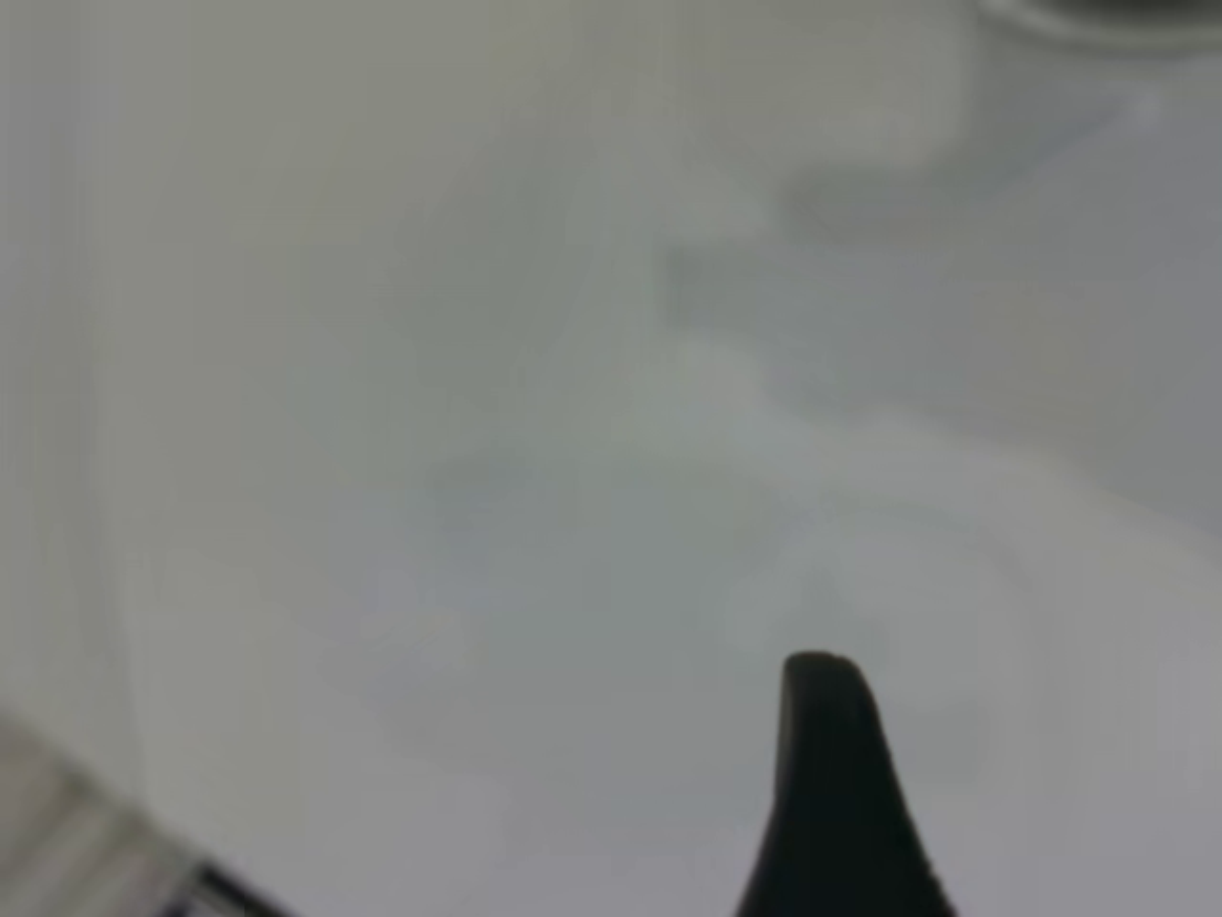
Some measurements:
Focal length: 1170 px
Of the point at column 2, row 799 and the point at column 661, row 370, the point at column 2, row 799 is higher.
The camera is 10.8 inches above the work surface.
